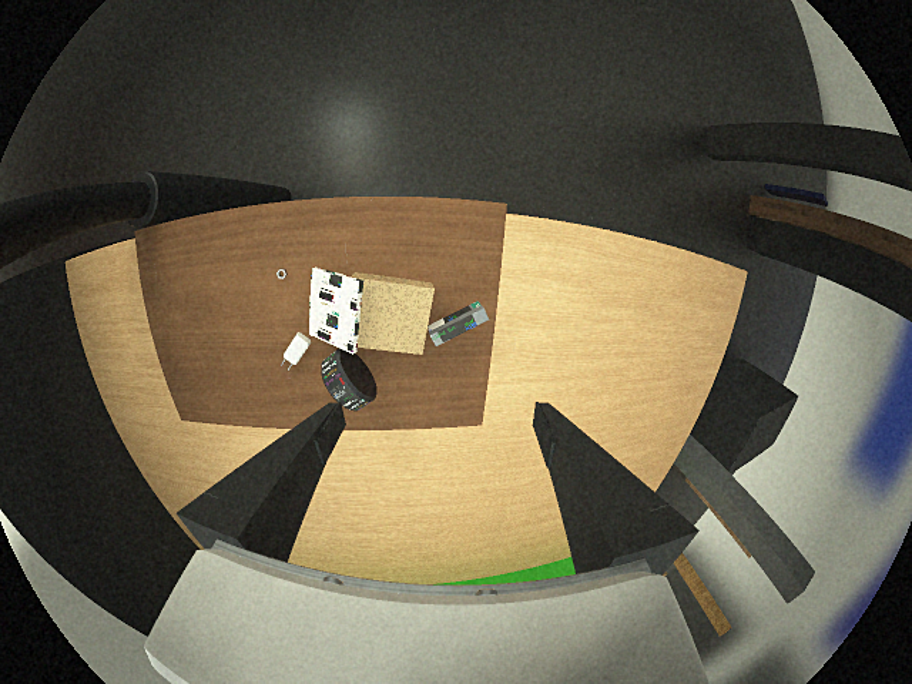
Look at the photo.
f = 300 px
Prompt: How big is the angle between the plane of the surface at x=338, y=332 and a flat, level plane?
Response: Roughly 33 deg.

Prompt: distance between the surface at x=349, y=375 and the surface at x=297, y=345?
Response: Roughly 102 millimetres.

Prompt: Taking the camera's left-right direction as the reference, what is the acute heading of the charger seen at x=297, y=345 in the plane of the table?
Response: Roughly 47 deg.

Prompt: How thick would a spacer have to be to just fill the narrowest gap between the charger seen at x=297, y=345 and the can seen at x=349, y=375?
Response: Roughly 33 millimetres.

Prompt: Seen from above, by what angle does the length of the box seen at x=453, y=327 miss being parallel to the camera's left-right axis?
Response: Roughly 25 deg.

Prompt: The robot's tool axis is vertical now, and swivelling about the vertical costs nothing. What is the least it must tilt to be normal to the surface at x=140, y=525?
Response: Roughly 90 deg.

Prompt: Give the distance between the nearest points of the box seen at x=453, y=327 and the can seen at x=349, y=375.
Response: Roughly 105 millimetres.

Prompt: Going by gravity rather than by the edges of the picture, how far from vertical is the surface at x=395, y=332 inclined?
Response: Roughly 90 deg.

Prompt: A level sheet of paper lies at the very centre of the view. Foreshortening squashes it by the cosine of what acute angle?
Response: Roughly 26 deg.

